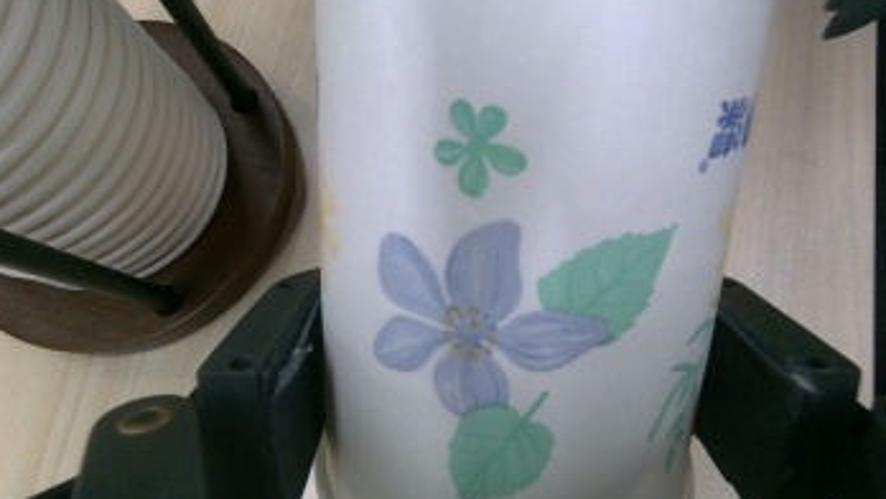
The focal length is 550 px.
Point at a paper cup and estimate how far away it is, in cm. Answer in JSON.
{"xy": [541, 87], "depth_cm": 4.8}
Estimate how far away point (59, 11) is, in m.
0.10
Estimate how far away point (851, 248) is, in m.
0.16
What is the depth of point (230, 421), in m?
0.06
